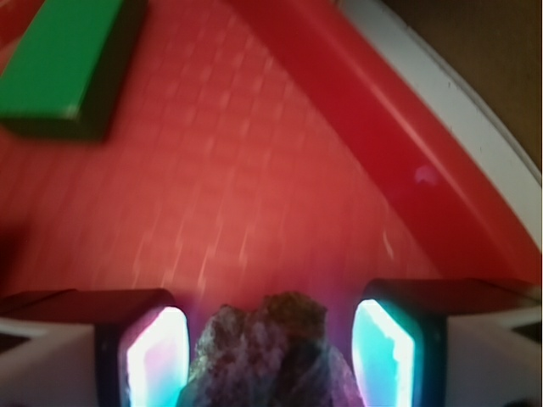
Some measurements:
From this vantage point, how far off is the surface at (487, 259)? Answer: 0.062 m.
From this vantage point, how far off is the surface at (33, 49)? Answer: 0.068 m.
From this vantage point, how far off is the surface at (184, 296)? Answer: 0.067 m.
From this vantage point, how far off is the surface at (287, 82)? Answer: 0.086 m.
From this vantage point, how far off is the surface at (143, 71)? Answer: 0.084 m.
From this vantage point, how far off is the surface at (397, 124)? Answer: 0.067 m.
